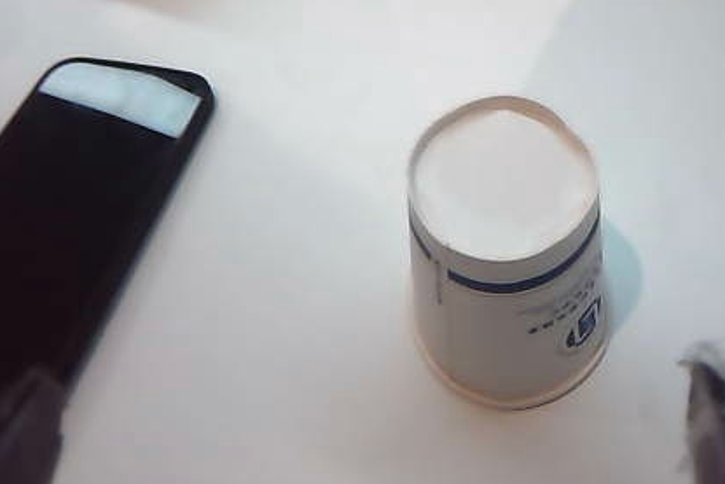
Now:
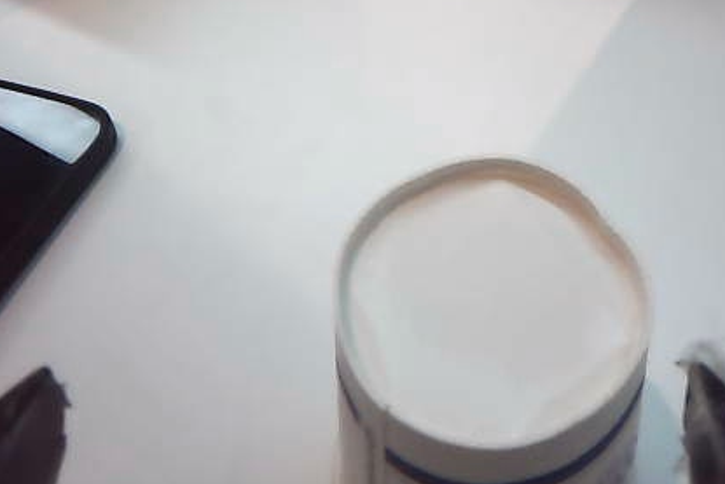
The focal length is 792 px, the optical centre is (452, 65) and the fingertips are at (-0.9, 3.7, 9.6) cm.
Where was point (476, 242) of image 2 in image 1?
[491, 149]
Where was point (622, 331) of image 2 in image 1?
[582, 190]
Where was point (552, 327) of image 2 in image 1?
[541, 192]
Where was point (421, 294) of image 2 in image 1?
[460, 181]
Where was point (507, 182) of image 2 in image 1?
[508, 110]
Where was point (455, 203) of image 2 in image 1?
[476, 126]
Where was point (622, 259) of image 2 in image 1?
[580, 150]
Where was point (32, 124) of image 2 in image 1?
[151, 93]
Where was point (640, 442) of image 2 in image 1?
[604, 261]
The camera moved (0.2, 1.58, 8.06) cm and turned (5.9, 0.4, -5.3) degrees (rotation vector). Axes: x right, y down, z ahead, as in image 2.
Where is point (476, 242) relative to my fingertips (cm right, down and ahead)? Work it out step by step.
Match in image 1: (491, 149)
Lens distortion: small
Corrected for the turn = (491, 149) rotated by (-5.9, -0.4, 5.3) degrees = (474, 236)
Shift in y = 236 - 242 = -6 px, too small to triangulate
Estimated depth ≈ 14.0 cm
Right of the camera = (x - centre x) × depth / focal length = (476 - 452) × 14.0 / 792 = 0.4 cm
Down from the camera = (y - centre y) × depth / focal length = (242 - 65) × 14.0 / 792 = 3.1 cm
Offset = (right, down, depth) - fingertips = (0.4, 3.1, 14.0) - (-0.9, 3.7, 9.6) = (1.3, -0.6, 4.4) cm
Would closing now pinch that exact spot? no
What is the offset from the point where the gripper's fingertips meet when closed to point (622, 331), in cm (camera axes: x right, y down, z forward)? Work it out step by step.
Match in image 1: (582, 190)
Lens distortion: small
Corrected for the turn = (582, 190) rotated by (-5.9, -0.4, 5.3) degrees = (563, 287)
Shift in x = 563 - 622 = -59 px
Pixels from centre = 563 - 452 = 111 px
Depth = (focal length × move right - pixels from centre × move ahead) / shift = (792 × 0.2 - 111 × 8.06) / (-59) = (158.4 - 894.66) / (-59) = -736.26 / (-59) = 12.5 cm
Right of the camera = (x - centre x) × depth / focal length = (622 - 452) × 12.5 / 792 = 2.7 cm
Down from the camera = (y - centre y) × depth / focal length = (331 - 65) × 12.5 / 792 = 4.2 cm
Offset = (right, down, depth) - fingertips = (2.7, 4.2, 12.5) - (-0.9, 3.7, 9.6) = (3.6, 0.5, 2.9) cm
Would closing now pinch that exact spot? no
